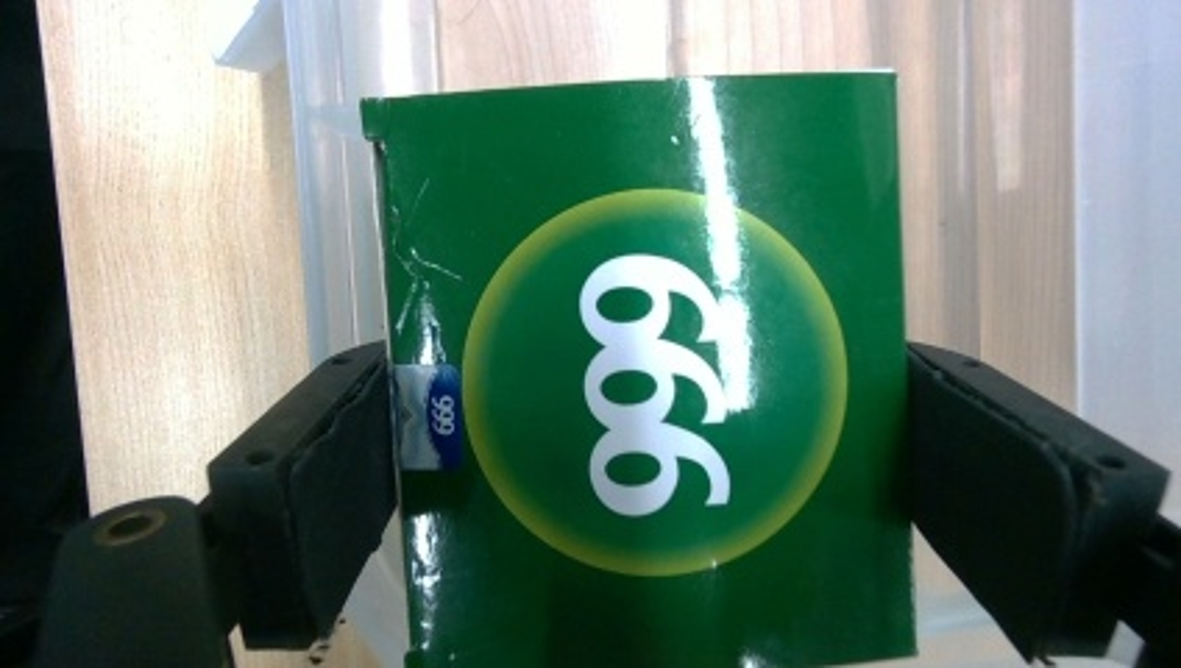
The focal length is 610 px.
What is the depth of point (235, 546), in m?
0.063
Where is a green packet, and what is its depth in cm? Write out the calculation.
Location: (642, 246)
Endpoints: (393, 385), (905, 365)
Apparent size = √((905 − 393)² + (385 − 365)²) = 512 px
True size ≈ 7.0 cm
Depth = focal length × true size ÷ apparent size = 610 × 7.0 ÷ 512 = 8.3 cm
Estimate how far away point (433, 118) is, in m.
0.078
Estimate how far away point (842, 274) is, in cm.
8.1
